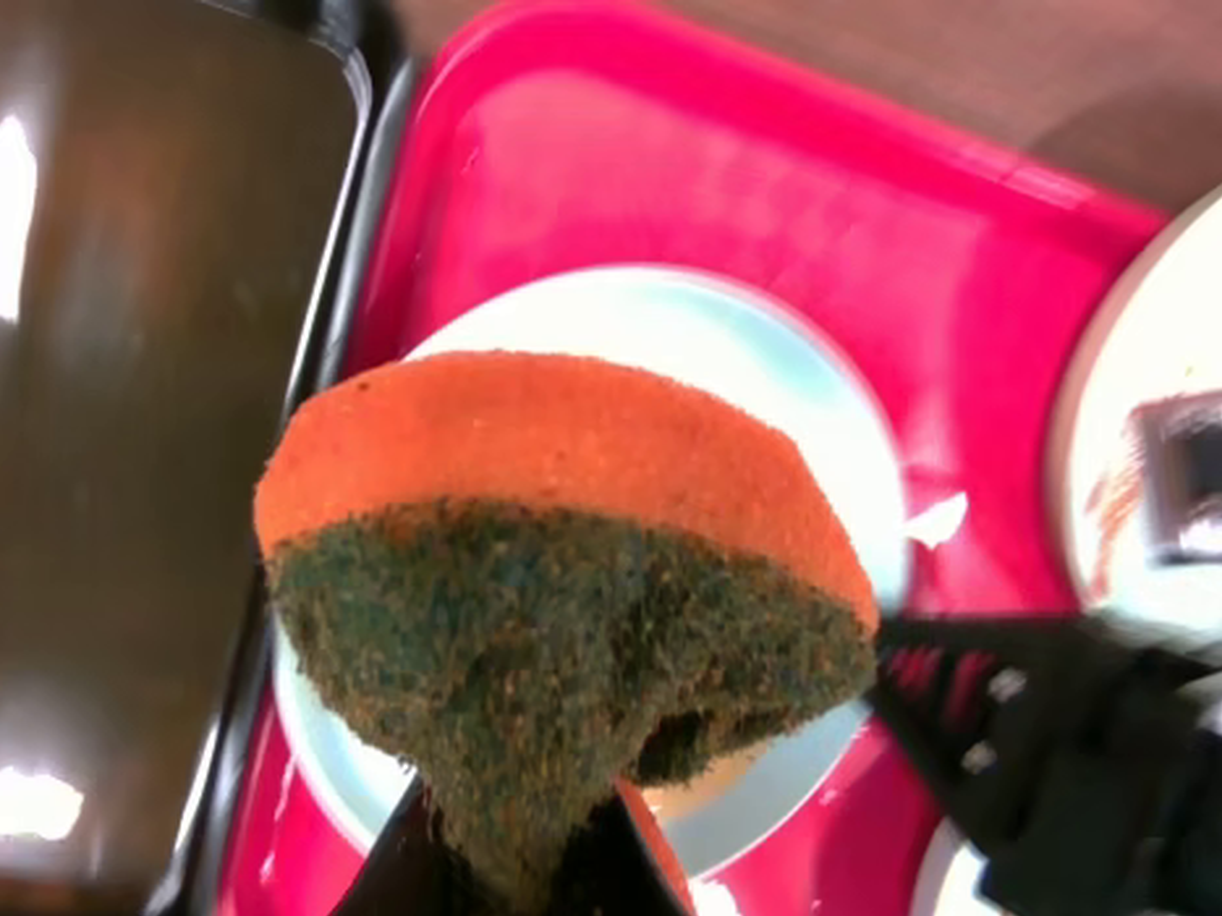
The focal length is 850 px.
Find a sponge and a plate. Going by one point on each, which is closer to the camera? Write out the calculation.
Sponge: at (571, 587), depth ≈ 6.0 cm
Plate: at (681, 325), depth ≈ 23.7 cm
Comparison: 6.0 < 23.7
Answer: sponge
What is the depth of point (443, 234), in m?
0.23
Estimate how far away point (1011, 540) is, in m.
0.29
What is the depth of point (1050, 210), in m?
0.26
